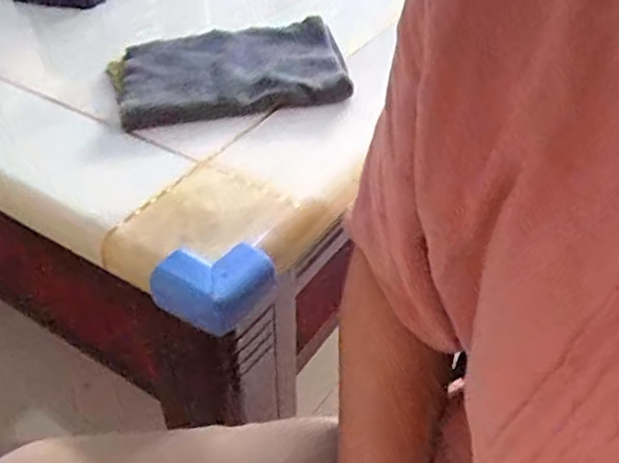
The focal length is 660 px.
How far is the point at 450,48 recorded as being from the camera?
0.23 m

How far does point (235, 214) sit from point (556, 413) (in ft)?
0.97

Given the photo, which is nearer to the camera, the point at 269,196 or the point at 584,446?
the point at 584,446

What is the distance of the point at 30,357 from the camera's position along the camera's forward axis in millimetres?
1132

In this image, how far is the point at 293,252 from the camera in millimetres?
483

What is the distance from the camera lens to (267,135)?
1.844ft

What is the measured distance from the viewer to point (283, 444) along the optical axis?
40.9cm

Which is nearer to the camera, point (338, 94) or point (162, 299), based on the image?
point (162, 299)

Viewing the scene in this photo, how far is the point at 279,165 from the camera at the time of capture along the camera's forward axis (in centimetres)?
52.5

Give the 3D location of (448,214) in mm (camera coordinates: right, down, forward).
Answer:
(54, -7, 256)

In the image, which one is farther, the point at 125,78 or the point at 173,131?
the point at 125,78

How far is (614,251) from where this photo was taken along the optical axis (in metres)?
0.21

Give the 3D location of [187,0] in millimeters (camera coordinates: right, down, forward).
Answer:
(-182, -346, 987)

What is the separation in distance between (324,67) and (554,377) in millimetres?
445

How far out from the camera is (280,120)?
1.888ft

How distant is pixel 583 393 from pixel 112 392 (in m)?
0.94

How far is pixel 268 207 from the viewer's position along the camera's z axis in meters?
0.49

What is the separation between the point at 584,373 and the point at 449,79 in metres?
0.11

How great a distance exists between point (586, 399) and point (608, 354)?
0.062ft

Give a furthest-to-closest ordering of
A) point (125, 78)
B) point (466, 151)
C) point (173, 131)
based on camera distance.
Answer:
point (125, 78) > point (173, 131) > point (466, 151)

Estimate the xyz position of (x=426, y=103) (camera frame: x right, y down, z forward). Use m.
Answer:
(0.042, -0.046, 0.238)

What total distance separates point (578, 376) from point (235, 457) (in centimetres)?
23.1

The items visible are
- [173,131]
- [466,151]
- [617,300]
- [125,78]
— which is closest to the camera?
[617,300]
